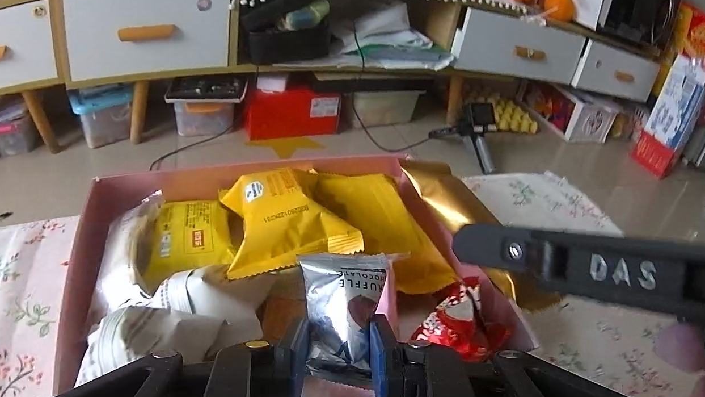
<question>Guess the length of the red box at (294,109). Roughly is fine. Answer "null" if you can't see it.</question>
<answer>~24 cm</answer>
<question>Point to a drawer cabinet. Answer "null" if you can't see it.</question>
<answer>(70,36)</answer>
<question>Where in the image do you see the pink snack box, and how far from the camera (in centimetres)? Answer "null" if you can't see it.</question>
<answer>(78,240), 23 cm</answer>
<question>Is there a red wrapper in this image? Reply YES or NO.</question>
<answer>YES</answer>
